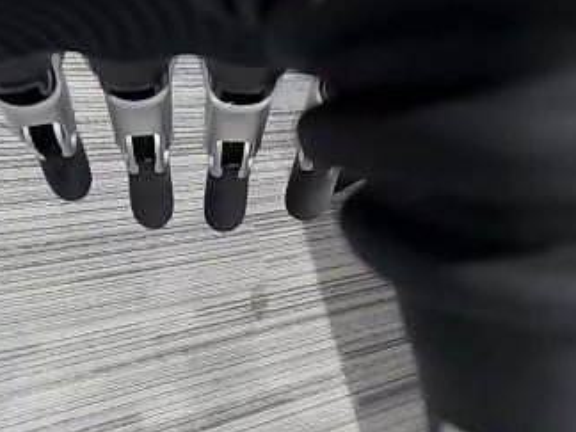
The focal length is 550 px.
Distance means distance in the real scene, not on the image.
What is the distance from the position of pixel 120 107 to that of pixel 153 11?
62mm

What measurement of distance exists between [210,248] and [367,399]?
0.314 m

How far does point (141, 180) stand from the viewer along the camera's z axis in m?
0.168

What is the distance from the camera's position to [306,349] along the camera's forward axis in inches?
30.04

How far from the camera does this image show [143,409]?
2.028 ft

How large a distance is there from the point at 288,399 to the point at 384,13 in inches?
28.19

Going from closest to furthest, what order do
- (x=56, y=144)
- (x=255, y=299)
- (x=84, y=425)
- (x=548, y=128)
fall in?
(x=548, y=128), (x=56, y=144), (x=84, y=425), (x=255, y=299)

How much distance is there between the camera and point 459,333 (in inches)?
2.74

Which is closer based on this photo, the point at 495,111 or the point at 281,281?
the point at 495,111

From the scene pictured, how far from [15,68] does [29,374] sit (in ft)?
1.827

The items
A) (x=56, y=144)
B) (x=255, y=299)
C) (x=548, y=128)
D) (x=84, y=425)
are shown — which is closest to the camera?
(x=548, y=128)

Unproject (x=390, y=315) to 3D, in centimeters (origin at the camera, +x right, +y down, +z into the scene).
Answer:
(15.2, 15.2, 86.0)

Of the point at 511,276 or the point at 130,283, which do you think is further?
the point at 130,283

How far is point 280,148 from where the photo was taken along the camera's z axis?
0.836m

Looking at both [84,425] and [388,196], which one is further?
[84,425]

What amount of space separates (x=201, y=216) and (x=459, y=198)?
684 mm

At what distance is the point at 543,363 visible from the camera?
0.065m

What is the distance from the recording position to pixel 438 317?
0.071 metres

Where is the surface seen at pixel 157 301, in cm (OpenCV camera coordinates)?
(-16.1, 10.5, 66.8)

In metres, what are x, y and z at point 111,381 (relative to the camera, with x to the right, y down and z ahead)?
(-0.205, 0.192, 0.609)

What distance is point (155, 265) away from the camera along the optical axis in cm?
68.0

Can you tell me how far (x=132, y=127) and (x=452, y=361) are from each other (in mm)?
105

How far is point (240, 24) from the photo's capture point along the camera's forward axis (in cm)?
7.8
